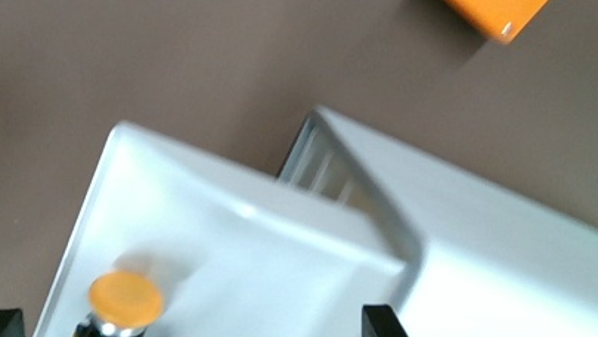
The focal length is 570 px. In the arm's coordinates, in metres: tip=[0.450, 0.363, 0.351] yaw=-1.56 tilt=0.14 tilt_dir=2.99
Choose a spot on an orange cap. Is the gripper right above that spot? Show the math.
Orange cap: pixel (127, 299)
Spot straight below the gripper: (210, 180)
Gap right in the image ~ -0.043 m
Gap up in the image ~ -0.065 m
Image right, in the arm's axes = (cos(yaw), sin(yaw)) = (cos(-1.56), sin(-1.56)) = (0.011, -1.000)
Image up, in the arm's axes = (-sin(yaw), cos(yaw)) = (1.000, 0.011)
Move = gap right * image right + gap up * image up = -0.043 * (0.011, -1.000) + (-0.065) * (1.000, 0.011) = (-0.065, 0.042) m
Target = tip + move = (0.450, 0.363) + (-0.065, 0.042) = (0.385, 0.405) m
Length of the move = sqrt((-0.065)**2 + 0.042**2) = 0.077 m
Lined up (within 0.02 m)? 0.077 >= 0.02, so no
